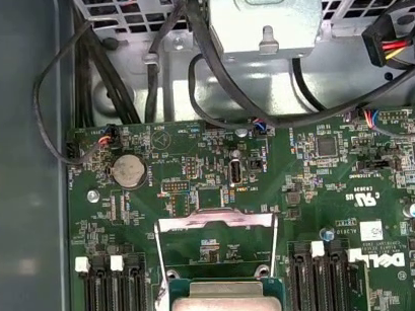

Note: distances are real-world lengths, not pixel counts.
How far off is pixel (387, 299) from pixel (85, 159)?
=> ~19.8cm
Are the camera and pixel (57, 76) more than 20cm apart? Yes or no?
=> yes
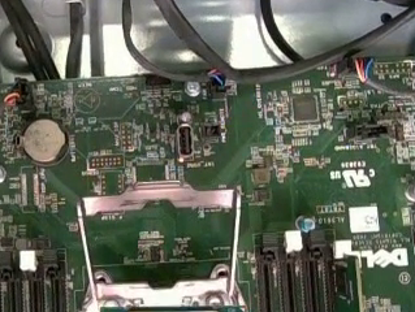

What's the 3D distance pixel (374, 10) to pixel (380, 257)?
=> ~12.3cm
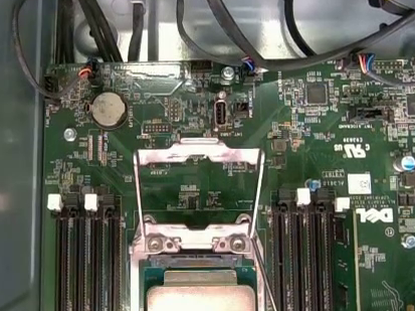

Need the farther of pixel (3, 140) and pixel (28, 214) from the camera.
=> pixel (28, 214)
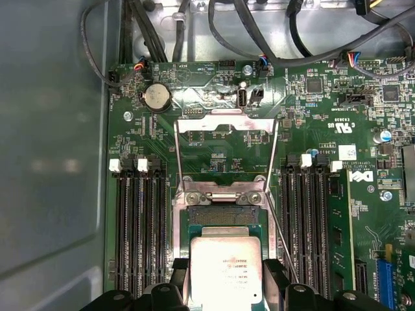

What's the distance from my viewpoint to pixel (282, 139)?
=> ~19.6cm
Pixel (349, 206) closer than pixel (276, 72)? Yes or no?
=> yes
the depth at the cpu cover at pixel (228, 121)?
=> ~14.9cm
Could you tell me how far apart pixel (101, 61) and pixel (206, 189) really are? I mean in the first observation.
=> ~11.0cm
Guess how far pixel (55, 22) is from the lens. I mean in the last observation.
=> ~14.3cm
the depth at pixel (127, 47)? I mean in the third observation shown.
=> ~25.6cm
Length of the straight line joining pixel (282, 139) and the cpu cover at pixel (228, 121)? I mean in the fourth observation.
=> ~6.6cm
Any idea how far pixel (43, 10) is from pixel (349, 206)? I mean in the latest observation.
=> ~20.6cm
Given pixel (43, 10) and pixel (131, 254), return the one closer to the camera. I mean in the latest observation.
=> pixel (43, 10)
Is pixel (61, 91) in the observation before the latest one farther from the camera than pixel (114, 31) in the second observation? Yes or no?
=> no
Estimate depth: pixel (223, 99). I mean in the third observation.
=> ~22.7cm
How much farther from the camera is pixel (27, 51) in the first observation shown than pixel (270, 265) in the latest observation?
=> 8.0cm
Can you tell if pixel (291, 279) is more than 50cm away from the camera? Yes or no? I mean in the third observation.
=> no
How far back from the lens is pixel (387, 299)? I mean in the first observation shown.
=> ~23.7cm
